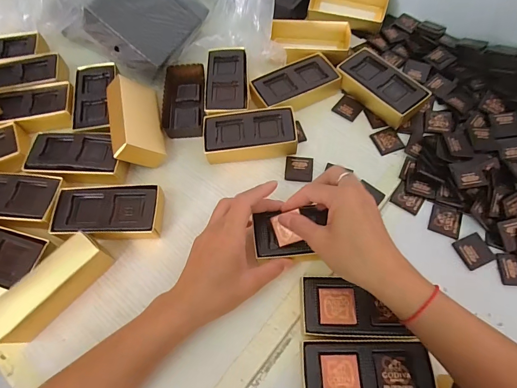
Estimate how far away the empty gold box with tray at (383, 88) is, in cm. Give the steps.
Edges: (345, 59), (416, 112)
Physical size ≈ 11.8 cm
Apparent size = √((416 − 345)² + (112 − 59)²) = 89 px
Focal length ≈ 340 px
Depth = focal length × physical size ÷ apparent size = 340 × 11.8 ÷ 89 = 45.1 cm
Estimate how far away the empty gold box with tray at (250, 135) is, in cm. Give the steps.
Edges: (203, 139), (296, 131)
Physical size ≈ 11.8 cm
Apparent size = √((296 − 203)² + (139 − 131)²) = 93 px
Depth = focal length × physical size ÷ apparent size = 340 × 11.8 ÷ 93 = 43.1 cm
